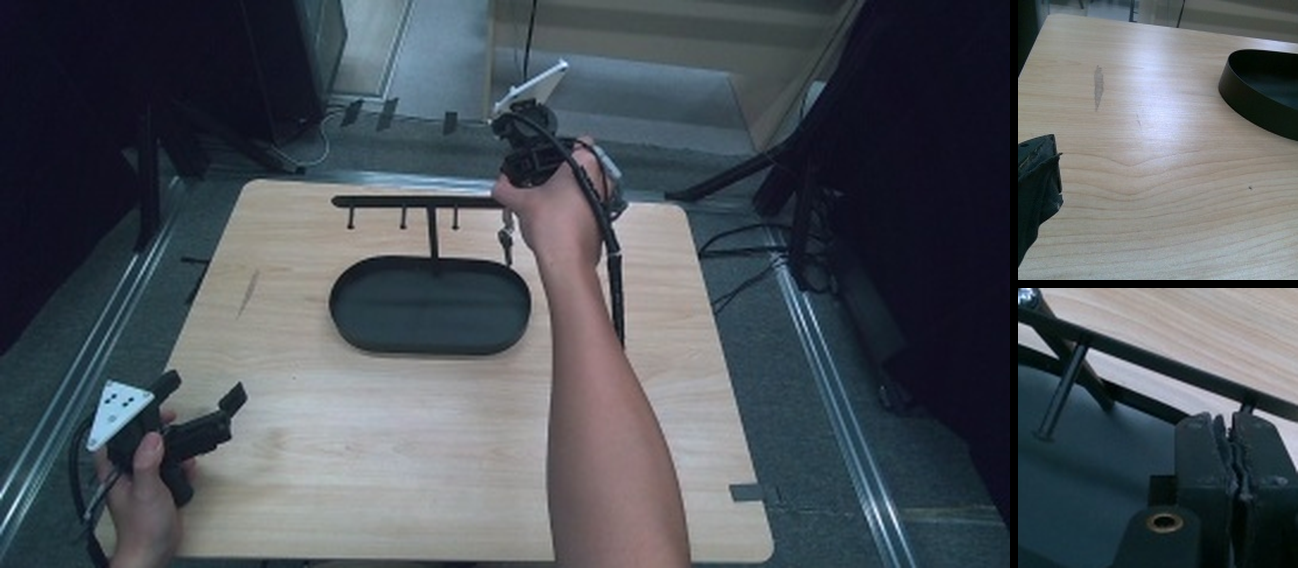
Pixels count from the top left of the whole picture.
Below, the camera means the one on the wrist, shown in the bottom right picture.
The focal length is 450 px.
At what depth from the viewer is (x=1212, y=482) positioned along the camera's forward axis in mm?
79

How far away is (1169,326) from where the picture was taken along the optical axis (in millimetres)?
373

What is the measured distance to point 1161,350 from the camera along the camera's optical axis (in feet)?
1.209

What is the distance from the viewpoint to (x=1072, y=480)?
0.345 meters

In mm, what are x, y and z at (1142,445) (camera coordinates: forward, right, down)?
(348, -11, 13)

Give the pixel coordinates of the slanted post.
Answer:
(1072, 363)

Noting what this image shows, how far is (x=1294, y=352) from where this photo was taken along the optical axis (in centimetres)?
36.0

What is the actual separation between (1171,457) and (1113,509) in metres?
0.059

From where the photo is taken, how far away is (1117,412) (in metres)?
0.355

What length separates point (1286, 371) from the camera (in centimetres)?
35.7

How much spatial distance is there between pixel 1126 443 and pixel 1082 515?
2.47 inches

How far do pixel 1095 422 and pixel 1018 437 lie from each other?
0.060 m

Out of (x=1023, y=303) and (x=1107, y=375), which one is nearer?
(x=1023, y=303)

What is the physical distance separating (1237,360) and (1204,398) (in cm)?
4.2

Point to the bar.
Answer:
(1111, 344)

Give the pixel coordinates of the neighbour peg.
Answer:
(1062, 392)

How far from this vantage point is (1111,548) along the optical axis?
1.091 feet

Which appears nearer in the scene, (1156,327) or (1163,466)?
(1163,466)

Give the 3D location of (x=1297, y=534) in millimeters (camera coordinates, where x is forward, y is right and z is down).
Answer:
(71, 23, 17)
